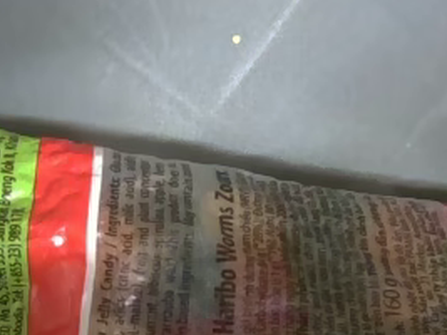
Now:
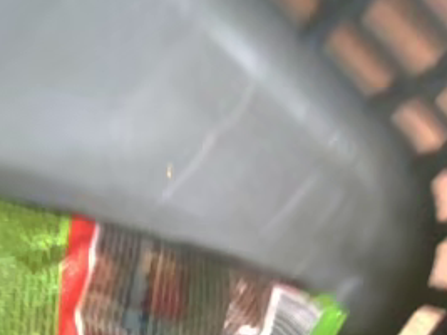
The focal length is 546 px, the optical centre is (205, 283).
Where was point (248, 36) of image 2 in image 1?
out of view
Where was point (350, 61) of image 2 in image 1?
out of view
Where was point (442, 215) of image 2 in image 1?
out of view
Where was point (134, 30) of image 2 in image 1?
out of view
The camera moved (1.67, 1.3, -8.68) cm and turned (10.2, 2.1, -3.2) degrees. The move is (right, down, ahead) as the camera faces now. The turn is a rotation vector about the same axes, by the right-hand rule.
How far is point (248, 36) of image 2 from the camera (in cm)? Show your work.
In image 1: out of view, so can't triangulate
Depth by eye ≈ 18.6 cm
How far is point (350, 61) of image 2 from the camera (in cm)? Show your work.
In image 1: out of view, so can't triangulate
Depth by eye ≈ 17.6 cm
